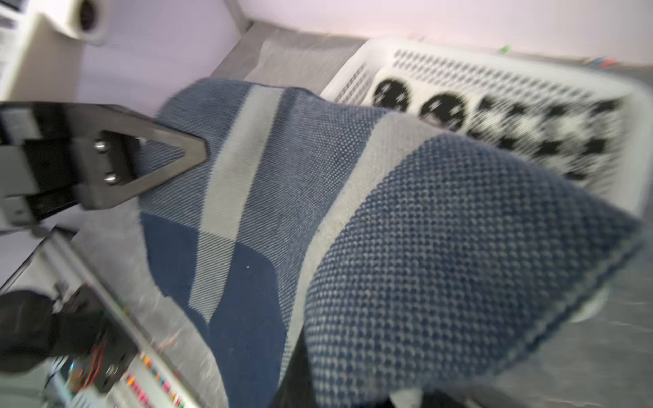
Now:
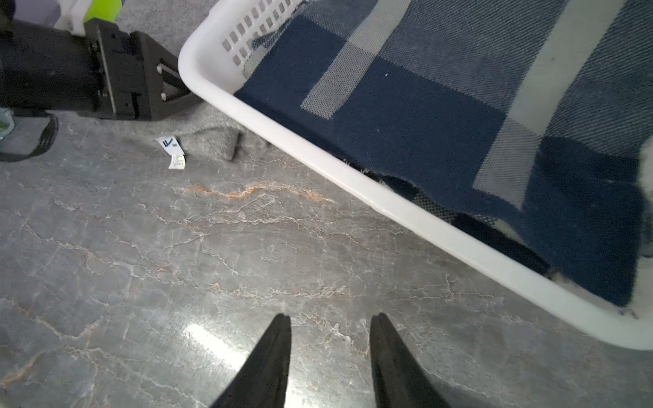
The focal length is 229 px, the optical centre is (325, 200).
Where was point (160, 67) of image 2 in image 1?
moved
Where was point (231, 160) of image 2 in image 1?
hidden
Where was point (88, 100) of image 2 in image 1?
moved
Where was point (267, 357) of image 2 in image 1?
on the gripper
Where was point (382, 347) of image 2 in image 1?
on the gripper
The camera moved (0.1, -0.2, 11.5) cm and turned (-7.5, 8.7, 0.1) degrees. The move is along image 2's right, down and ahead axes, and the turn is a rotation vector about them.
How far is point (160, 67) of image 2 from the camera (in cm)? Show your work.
Same point in image 1: it moved, so can't triangulate
Depth by eye ~ 20.0 cm
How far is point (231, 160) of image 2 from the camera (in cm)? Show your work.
Same point in image 1: hidden, so can't triangulate
Depth by eye ~ 27.3 cm
